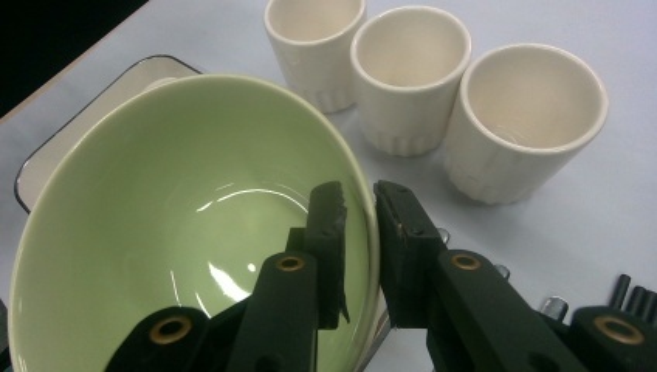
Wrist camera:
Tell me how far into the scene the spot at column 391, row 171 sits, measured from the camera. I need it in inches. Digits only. 8.8
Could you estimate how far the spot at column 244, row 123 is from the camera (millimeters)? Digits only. 143
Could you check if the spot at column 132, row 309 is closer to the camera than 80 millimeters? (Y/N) N
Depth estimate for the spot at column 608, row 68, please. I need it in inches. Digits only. 9.1
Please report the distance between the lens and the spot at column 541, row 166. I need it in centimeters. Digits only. 15.3
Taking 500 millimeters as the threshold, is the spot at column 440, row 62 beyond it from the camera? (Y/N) N
